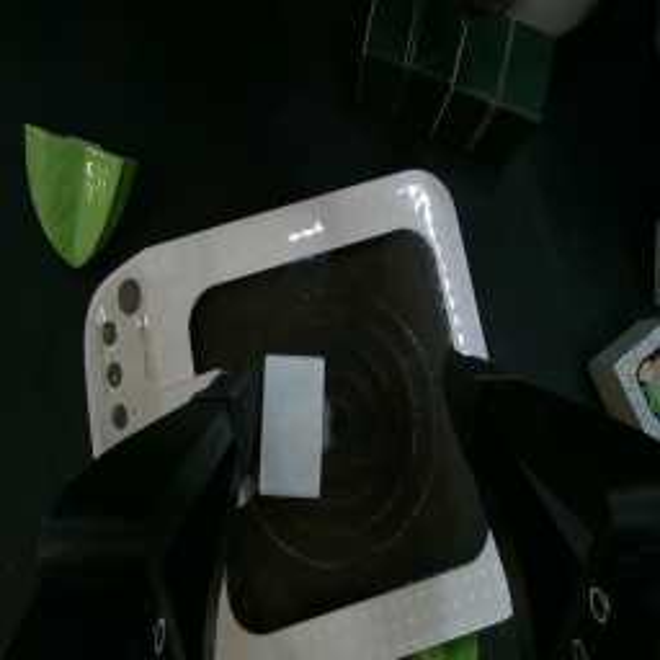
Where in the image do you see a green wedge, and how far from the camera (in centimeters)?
(78, 197), 17.4 cm
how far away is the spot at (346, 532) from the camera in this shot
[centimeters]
17.2 cm
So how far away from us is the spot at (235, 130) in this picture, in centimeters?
20.3 cm
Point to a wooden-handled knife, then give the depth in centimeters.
I don't see a wooden-handled knife.
